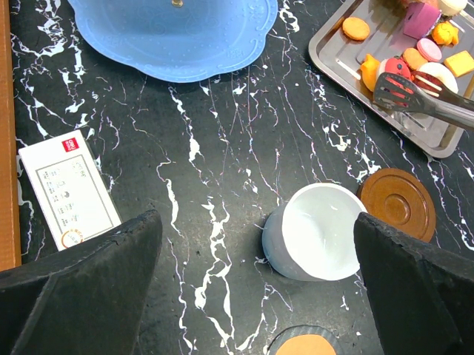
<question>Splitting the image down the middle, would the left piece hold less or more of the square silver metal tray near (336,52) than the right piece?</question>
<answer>less</answer>
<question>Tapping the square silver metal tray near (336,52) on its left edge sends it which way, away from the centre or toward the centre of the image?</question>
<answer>away from the centre</answer>
